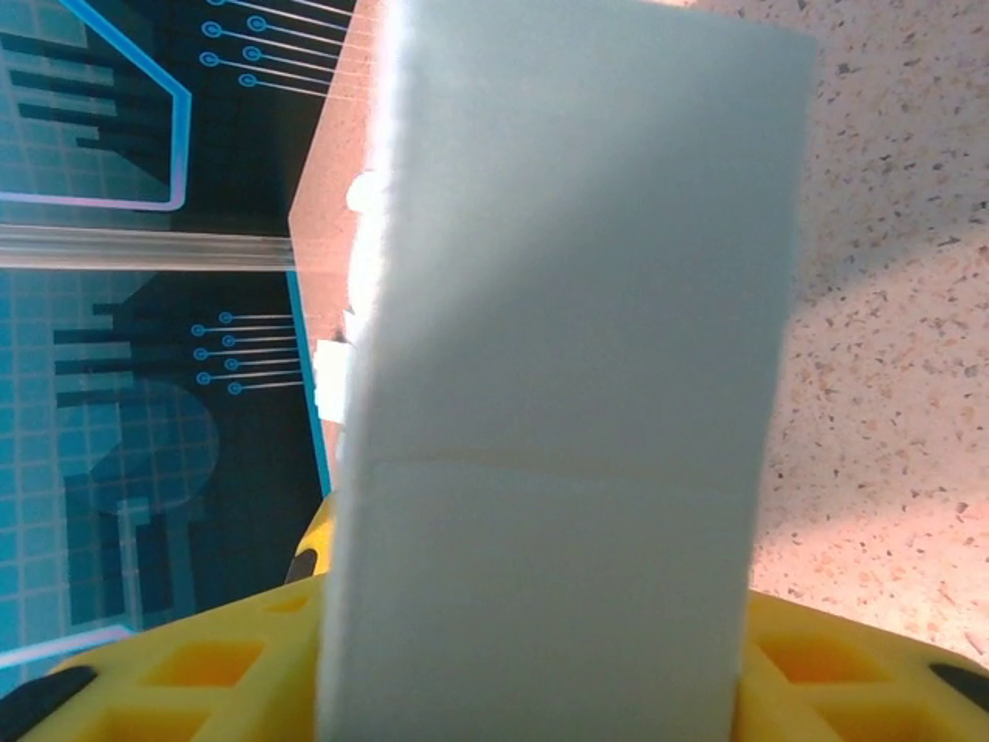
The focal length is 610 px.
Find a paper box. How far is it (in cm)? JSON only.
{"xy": [572, 388], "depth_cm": 5.8}
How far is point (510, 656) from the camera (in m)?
0.059
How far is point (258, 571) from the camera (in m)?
0.788
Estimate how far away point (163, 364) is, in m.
0.824
